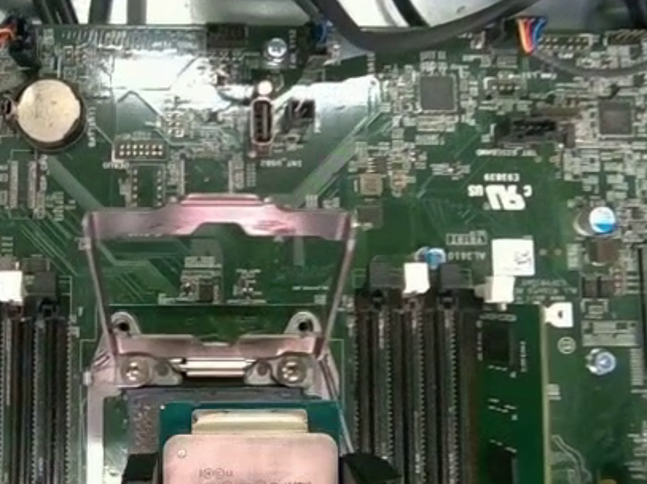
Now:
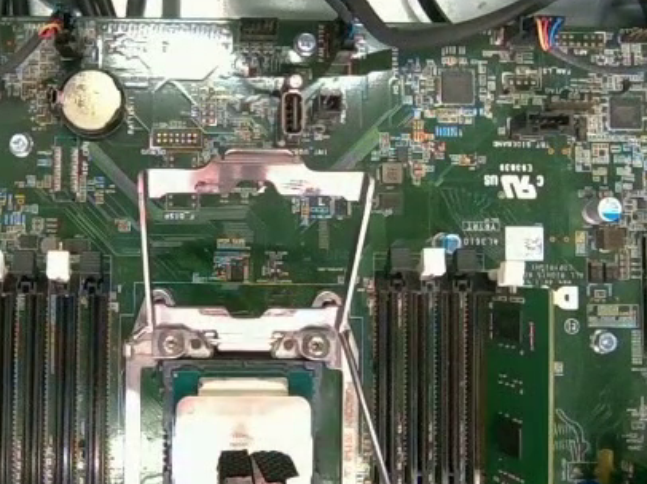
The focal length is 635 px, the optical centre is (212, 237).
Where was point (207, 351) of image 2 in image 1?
[175, 377]
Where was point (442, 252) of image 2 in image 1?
[425, 267]
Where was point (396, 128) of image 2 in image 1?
[373, 136]
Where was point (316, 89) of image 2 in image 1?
[288, 97]
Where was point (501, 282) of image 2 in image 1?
[488, 299]
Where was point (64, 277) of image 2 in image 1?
[17, 300]
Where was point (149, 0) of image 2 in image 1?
[113, 7]
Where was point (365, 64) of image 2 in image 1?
[340, 70]
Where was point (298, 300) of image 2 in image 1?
[272, 321]
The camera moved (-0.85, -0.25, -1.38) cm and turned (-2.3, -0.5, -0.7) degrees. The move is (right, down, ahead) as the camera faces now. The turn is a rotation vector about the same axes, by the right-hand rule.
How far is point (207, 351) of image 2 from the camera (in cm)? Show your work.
In image 1: (175, 377)
Lens distortion: small
Corrected for the turn = (175, 377) rotated by (2.3, 0.5, 0.7) degrees = (179, 350)
Parallax in x = 179 - 207 = -28 px
Pixels from centre = 179 - 212 = -33 px
Depth = (focal length × move right - pixels from centre × move ahead) / parallax = (635 × (-0.85) - (-33) × (-1.38)) / (-28) = (-539.75 - 45.54) / (-28) = -585.29 / (-28) = 20.9 cm
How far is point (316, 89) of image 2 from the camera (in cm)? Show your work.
In image 1: (288, 97)
Lens distortion: small
Corrected for the turn = (288, 97) rotated by (2.3, 0.5, 0.7) degrees = (296, 71)
Parallax in x = 296 - 316 = -20 px
Pixels from centre = 296 - 212 = 84 px
Depth = (focal length × move right - pixels from centre × move ahead) / parallax = (635 × (-0.85) - 84 × (-1.38)) / (-20) = (-539.75 - (-115.92)) / (-20) = -423.83 / (-20) = 21.2 cm
